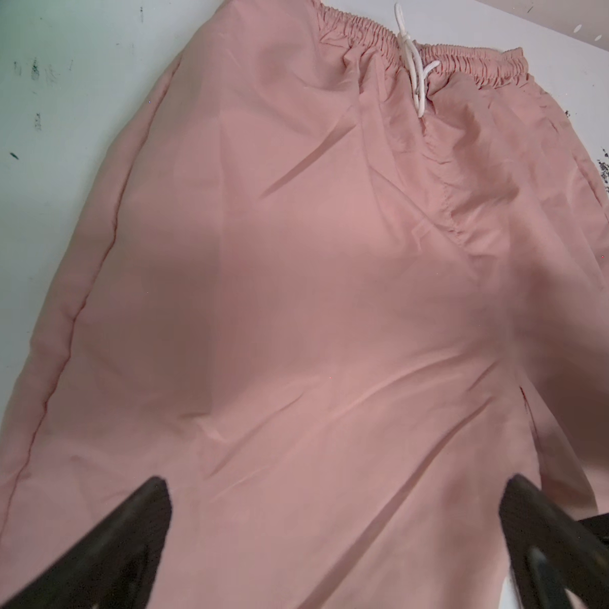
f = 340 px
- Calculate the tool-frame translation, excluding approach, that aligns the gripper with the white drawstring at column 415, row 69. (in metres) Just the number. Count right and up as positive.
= [0.079, 0.121]
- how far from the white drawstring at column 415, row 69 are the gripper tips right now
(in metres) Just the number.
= 0.337
